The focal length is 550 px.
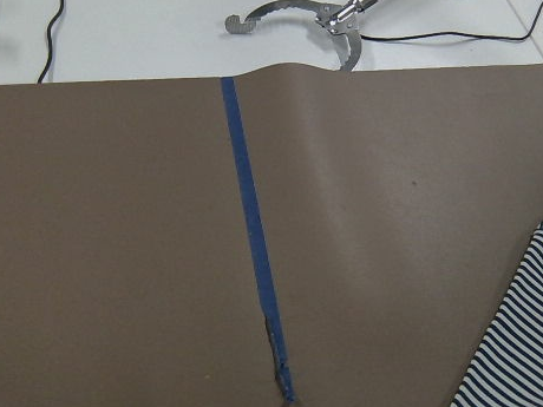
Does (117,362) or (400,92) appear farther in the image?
(400,92)

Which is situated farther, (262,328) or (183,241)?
(183,241)

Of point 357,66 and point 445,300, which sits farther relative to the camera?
point 357,66

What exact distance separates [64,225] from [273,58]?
0.338 m

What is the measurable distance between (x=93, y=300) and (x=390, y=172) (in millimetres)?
218

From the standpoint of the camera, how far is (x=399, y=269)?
35.3 cm

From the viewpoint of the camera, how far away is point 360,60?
2.062 ft

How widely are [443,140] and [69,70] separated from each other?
375mm

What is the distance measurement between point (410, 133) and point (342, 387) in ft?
0.683

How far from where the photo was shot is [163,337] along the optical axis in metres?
0.315

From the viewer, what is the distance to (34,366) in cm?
30.0

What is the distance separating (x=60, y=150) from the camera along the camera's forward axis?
38.3 centimetres

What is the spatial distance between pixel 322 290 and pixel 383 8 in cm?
46.9

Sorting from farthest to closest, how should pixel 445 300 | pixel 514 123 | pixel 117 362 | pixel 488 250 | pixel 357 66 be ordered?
pixel 357 66, pixel 514 123, pixel 488 250, pixel 445 300, pixel 117 362

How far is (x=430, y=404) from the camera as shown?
1.000 feet

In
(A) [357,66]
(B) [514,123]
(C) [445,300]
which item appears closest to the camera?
(C) [445,300]

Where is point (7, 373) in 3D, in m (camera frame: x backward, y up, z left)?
(-0.297, -0.090, 0.139)

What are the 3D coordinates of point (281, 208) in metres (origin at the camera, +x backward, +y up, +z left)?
(-0.371, -0.003, -0.007)

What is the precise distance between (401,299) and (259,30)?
1.317ft

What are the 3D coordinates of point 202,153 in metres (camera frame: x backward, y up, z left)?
(-0.392, 0.035, 0.048)

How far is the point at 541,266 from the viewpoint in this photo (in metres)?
0.359

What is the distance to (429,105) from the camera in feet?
1.453

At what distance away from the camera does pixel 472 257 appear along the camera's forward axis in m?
0.364
